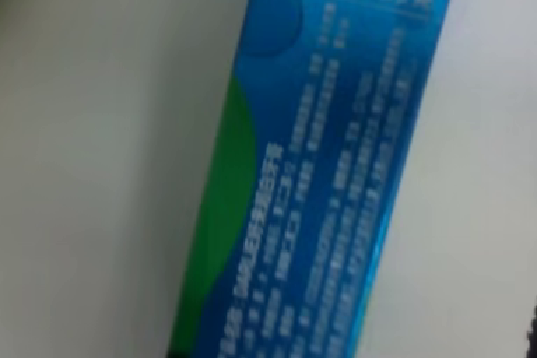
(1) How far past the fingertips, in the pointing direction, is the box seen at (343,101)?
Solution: Around 6.6 cm
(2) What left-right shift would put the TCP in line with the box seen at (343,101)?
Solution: Right by 2.6 cm
